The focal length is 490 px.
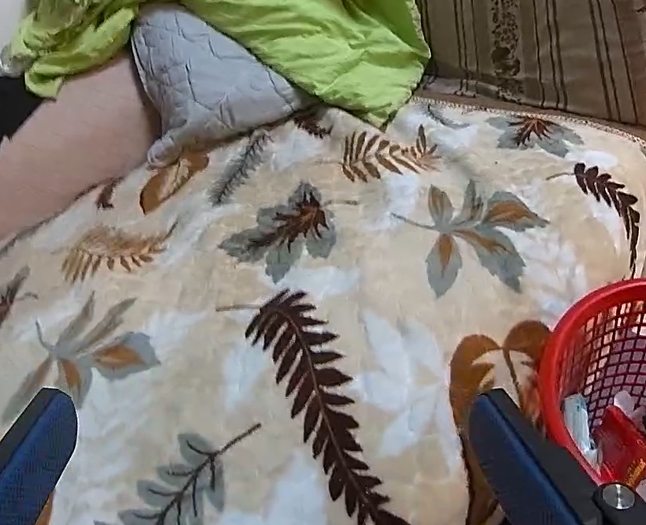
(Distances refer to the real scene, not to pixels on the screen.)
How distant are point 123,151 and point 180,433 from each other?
0.630 meters

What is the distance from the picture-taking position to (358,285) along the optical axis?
39.0cm

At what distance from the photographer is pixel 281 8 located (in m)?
0.732

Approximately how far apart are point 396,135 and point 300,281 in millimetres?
305

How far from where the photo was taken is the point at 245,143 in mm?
729

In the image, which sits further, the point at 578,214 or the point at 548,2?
the point at 548,2

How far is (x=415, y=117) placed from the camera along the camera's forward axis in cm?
67.1

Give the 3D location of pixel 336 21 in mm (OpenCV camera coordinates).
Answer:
(31, -420, 775)

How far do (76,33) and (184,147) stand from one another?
325 mm

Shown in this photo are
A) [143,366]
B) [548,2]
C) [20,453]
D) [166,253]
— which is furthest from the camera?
[548,2]

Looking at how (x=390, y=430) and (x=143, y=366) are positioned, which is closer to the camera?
(x=390, y=430)

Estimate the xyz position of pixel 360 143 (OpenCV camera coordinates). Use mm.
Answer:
(50, -153, 612)

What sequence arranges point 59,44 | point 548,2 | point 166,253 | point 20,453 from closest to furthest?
point 20,453
point 166,253
point 548,2
point 59,44

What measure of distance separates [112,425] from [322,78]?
0.616 meters

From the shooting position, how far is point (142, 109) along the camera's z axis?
78.7 centimetres

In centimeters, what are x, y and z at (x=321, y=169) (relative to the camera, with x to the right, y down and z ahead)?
(-0.1, -11.6, 59.6)

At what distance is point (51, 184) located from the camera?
0.707 metres

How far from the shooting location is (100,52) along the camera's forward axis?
73.9 centimetres

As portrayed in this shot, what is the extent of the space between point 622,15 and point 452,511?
611mm

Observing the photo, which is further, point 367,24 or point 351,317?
point 367,24

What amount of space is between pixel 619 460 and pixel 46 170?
84.4 centimetres

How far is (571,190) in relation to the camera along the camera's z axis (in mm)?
456

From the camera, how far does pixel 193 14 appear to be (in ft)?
2.445
